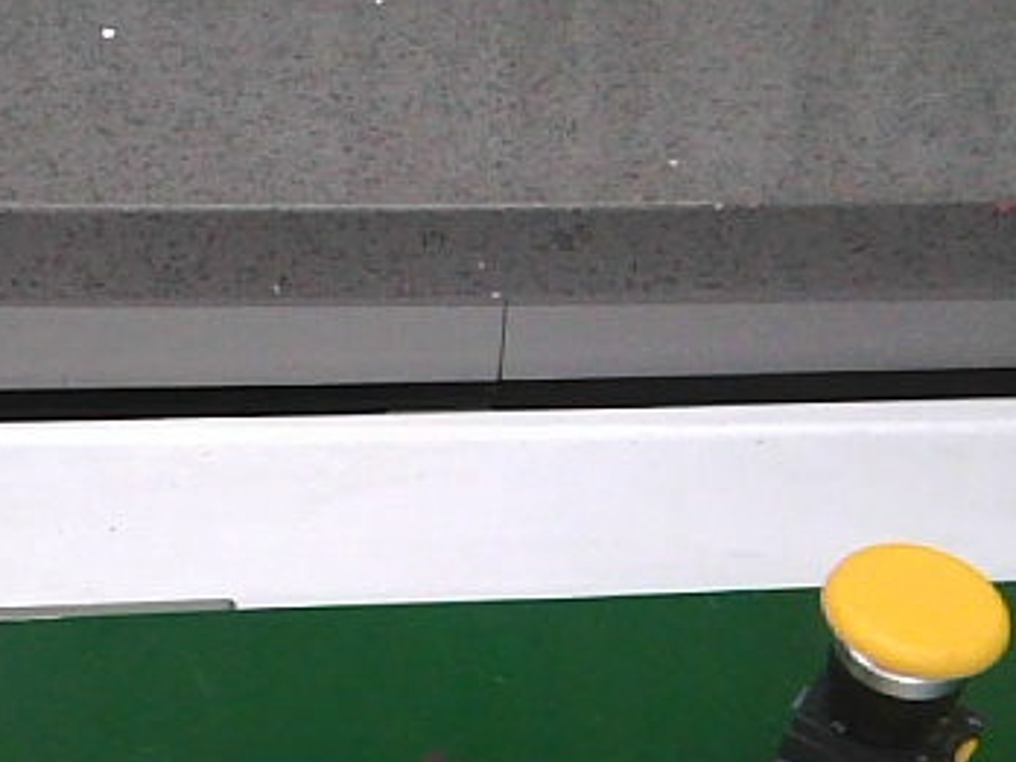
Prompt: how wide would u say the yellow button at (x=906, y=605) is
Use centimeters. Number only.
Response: 3.9

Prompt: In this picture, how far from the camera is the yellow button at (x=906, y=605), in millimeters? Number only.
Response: 317

